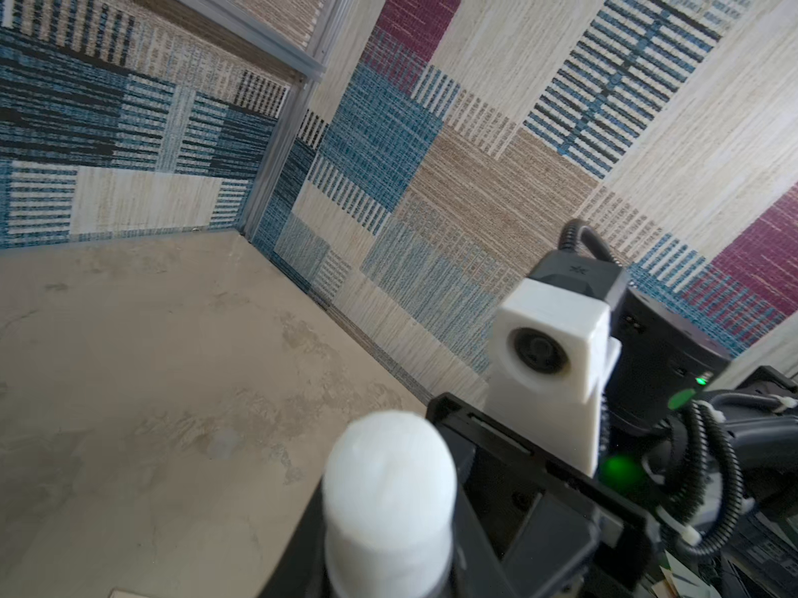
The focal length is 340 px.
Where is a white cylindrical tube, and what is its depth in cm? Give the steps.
Location: (389, 470)
Endpoints: (323, 507), (453, 507)
Size in the image = 453 - 323 = 130 px
Actual size ≈ 2.3 cm
Distance from the camera = focal length * actual size / size in the image = 340 * 2.3 / 130 = 6.0 cm
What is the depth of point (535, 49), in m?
0.549
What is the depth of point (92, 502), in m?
0.315
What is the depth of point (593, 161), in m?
0.553
